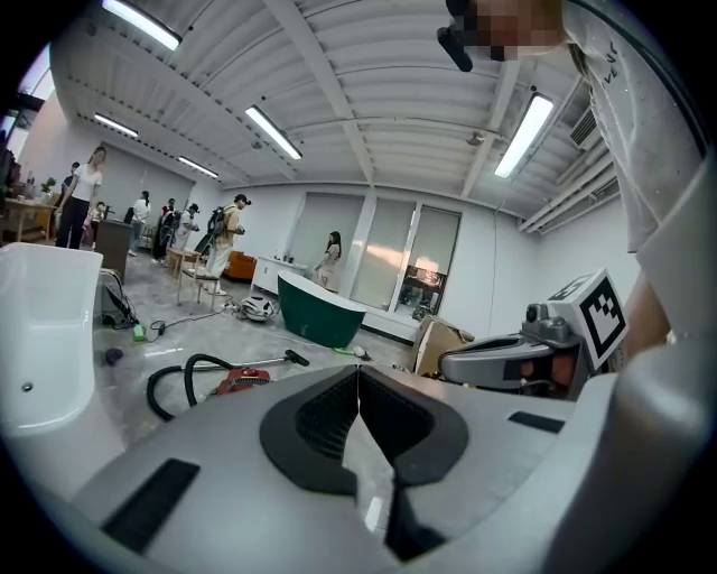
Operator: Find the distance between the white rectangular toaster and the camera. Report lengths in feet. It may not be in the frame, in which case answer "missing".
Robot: missing
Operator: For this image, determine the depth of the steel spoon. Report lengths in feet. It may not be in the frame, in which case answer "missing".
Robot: missing
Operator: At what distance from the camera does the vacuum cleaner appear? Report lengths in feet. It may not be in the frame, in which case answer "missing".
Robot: Seen from the camera, the vacuum cleaner lies at a depth of 1.4 ft.
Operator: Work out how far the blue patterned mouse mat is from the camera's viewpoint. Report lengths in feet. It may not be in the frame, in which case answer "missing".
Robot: missing
